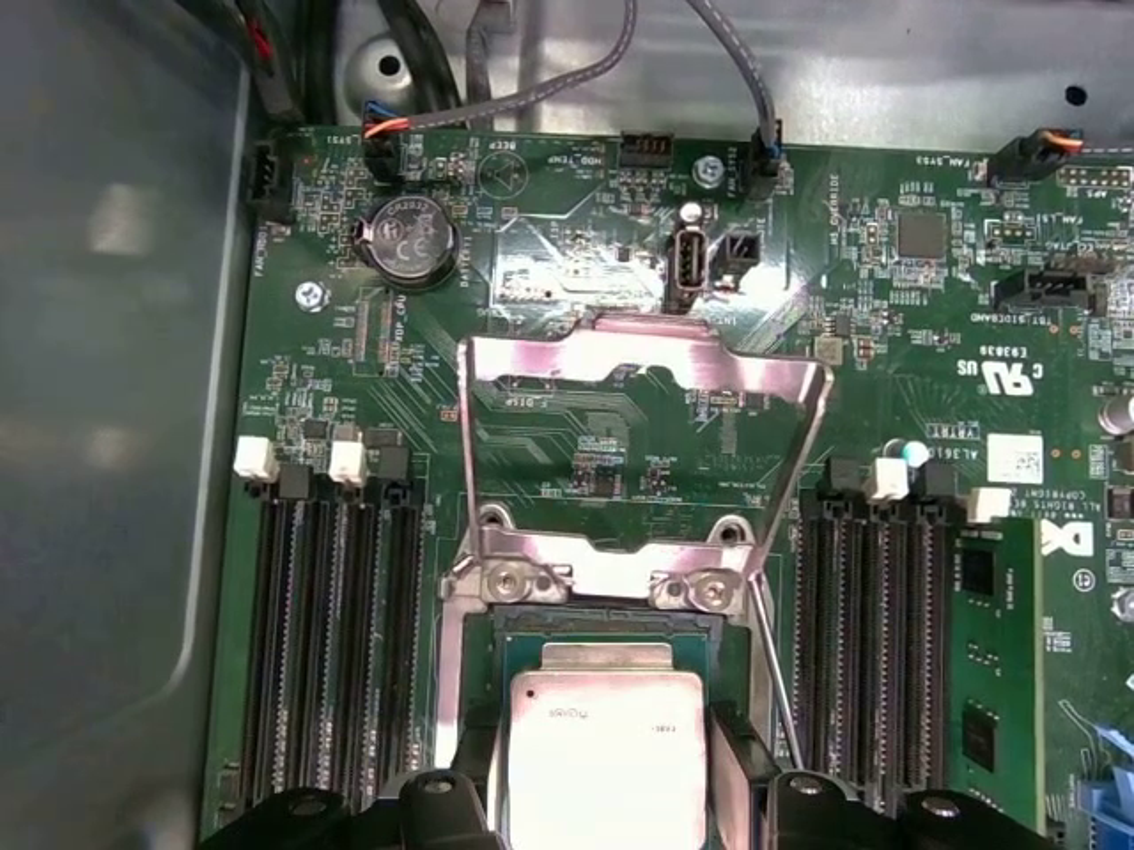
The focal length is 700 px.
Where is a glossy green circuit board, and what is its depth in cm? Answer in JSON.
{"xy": [888, 247], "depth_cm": 16.9}
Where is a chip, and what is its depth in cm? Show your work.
Position in the image: (924, 231)
Opposite edges: (899, 234), (945, 237)
Span in the image = √((945 − 899)² + (237 − 234)²) = 46 px
Physical span ≈ 1.1 cm
Distance = focal length × physical span ÷ span in the image = 700 × 1.1 ÷ 46 = 16.7 cm
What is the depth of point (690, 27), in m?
0.19
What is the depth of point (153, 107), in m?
0.13
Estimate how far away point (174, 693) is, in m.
0.15
